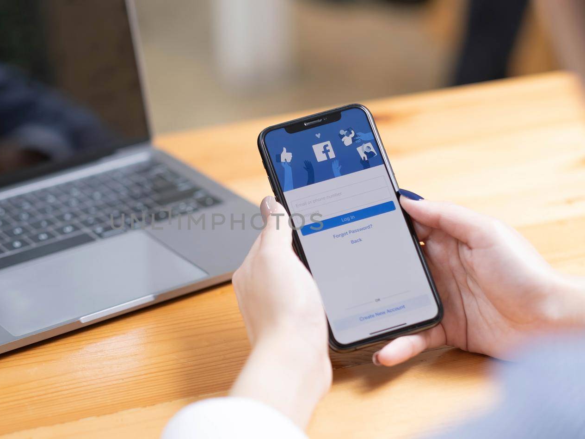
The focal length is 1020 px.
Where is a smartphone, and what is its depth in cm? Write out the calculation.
Position in the image: (351, 225)
Opposite edges: (304, 117), (396, 335)
Size in pixels = sqrt((396 - 304)^2 + (335 - 117)^2) = 237 px
Physical size ≈ 13.9 cm
Depth = focal length * physical size / size in pixels = 1020 * 13.9 / 237 = 59.8 cm
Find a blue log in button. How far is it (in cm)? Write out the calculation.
Position in the image: (348, 218)
Opposite edges: (300, 231), (394, 204)
Size in pixels = sqrt((394 - 300)^2 + (231 - 204)^2) = 98 px
Physical size ≈ 5.8 cm
Depth = focal length * physical size / size in pixels = 1020 * 5.8 / 98 = 60.4 cm
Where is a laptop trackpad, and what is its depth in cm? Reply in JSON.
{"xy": [79, 281], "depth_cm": 64.4}
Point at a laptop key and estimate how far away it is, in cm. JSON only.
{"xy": [27, 255], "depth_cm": 67.4}
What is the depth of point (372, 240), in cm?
59.9
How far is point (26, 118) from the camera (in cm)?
76.3
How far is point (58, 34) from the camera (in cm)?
75.8
